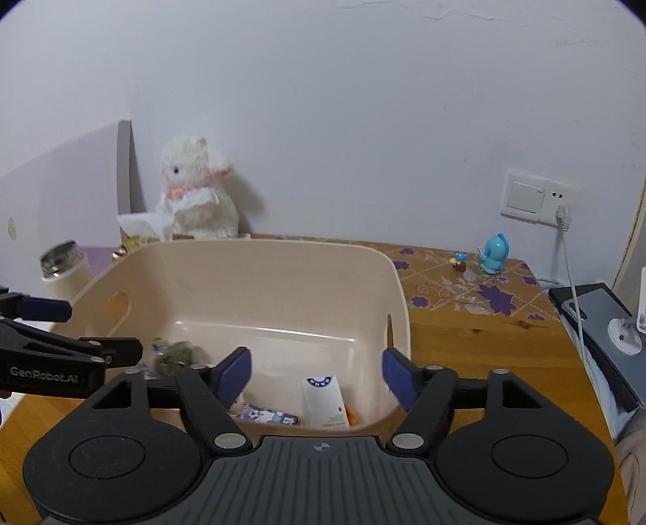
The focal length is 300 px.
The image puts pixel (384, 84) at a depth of 41 centimeters.
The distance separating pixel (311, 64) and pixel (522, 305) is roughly 52 centimeters.
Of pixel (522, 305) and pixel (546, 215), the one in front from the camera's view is pixel (522, 305).
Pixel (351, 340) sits 33 centimeters from the camera.
